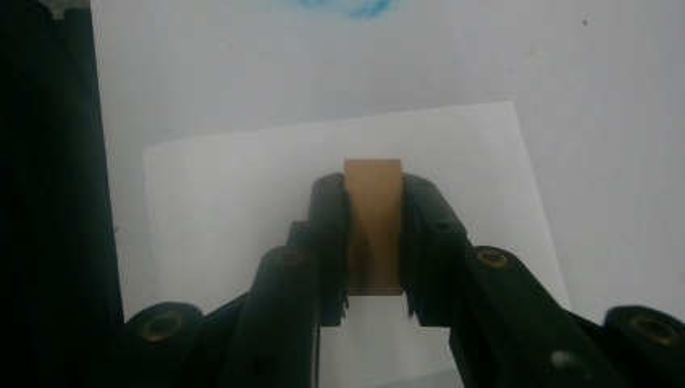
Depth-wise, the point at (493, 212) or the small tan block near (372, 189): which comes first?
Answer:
The small tan block near (372, 189) is the nearer one.
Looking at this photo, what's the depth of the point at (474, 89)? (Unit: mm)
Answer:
Roughly 151 mm from the viewpoint.
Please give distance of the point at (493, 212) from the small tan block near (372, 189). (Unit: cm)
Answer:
Straight line: 6.8 cm.
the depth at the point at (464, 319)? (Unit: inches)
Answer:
The depth is 2.8 in.
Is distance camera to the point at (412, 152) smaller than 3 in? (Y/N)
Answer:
N
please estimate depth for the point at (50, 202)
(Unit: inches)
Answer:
Depth: 4.9 in.
